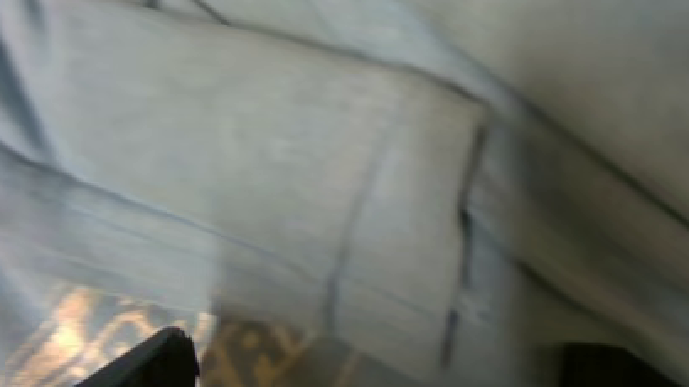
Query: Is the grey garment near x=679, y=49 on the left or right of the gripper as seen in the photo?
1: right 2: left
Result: 1: right
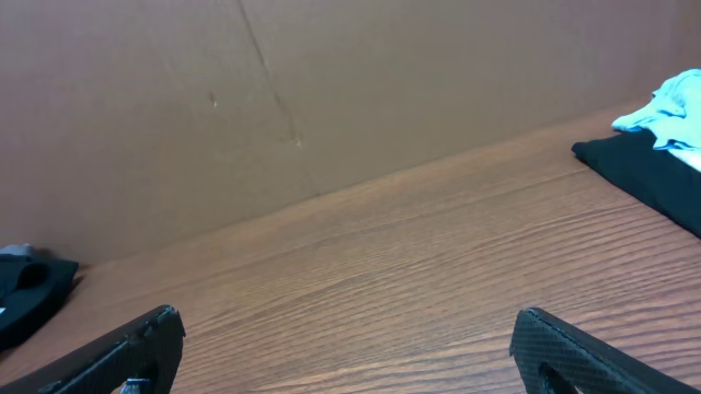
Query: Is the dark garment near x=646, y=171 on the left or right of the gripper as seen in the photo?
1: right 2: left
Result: 1: right
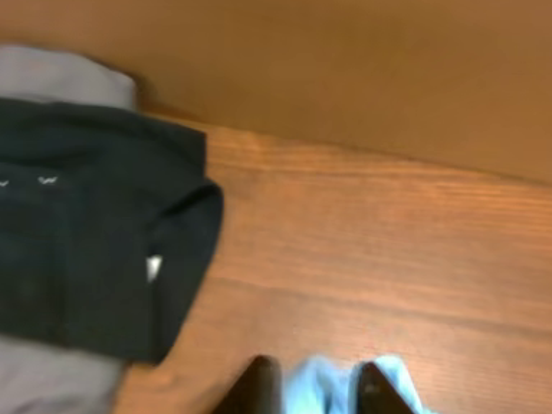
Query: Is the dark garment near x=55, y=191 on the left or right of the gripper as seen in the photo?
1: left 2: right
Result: 1: left
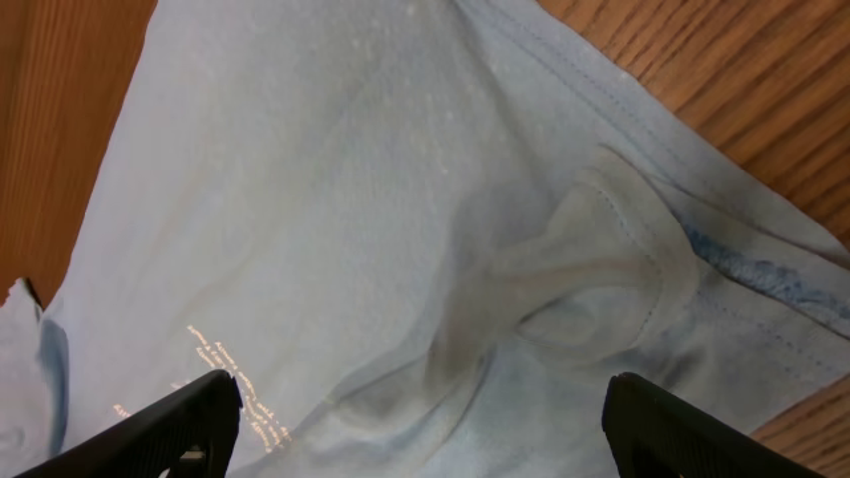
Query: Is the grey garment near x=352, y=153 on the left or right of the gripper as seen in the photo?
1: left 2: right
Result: 1: left
